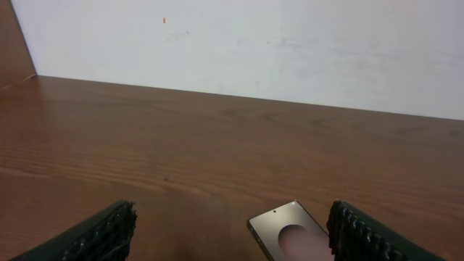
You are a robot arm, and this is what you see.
> Vertical misalignment, gripper frame, to the phone at <291, 236>: how much and which way?
15.7 centimeters down
> how much to nudge the hand left or right for the phone at <291, 236>
6.7 centimeters right
> How far does the camera sit from the phone at <291, 236>?
27.1 centimeters
